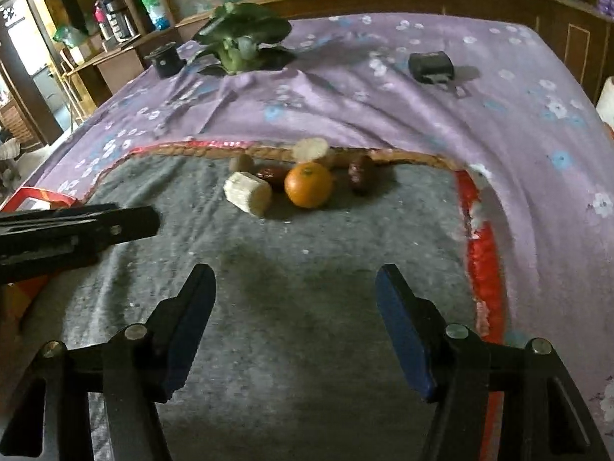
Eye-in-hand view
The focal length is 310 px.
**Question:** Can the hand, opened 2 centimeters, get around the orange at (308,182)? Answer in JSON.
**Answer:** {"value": false}

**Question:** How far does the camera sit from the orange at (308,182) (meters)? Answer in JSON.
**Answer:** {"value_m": 0.21}

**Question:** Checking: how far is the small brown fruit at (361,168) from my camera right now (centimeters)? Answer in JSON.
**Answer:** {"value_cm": 22}

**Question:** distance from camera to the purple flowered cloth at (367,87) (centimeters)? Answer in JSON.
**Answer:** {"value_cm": 34}

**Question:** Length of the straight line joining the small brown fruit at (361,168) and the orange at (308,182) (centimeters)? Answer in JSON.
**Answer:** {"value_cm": 4}

